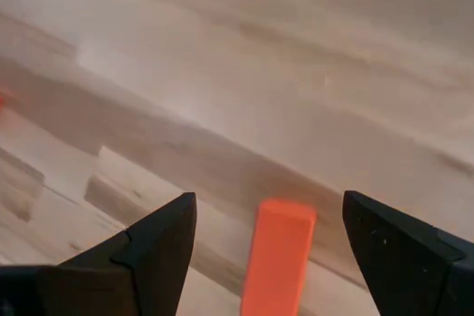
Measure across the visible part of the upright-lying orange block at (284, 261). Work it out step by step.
Real size ≈ 2.9 cm
Edges: (249, 255), (307, 265)
Size in the image = √((307 − 249)² + (265 − 255)²) = 59 px
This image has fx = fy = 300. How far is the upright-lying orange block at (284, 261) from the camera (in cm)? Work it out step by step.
Distance from the camera = focal length × real size ÷ size in the image = 300 × 2.9 ÷ 59 = 14.7 cm
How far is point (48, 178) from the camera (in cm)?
22.7
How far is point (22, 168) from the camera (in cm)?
23.5
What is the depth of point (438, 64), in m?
0.155
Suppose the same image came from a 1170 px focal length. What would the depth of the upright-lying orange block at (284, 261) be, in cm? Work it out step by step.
Distance from the camera = focal length × real size ÷ size in the image = 1170 × 2.9 ÷ 59 = 57.5 cm
